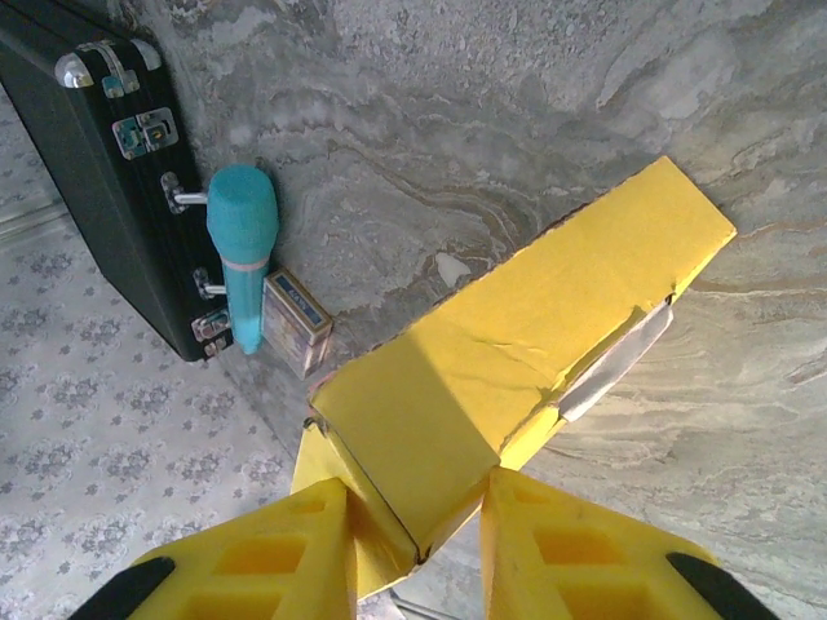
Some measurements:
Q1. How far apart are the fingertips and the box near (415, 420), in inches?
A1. 0.7 inches

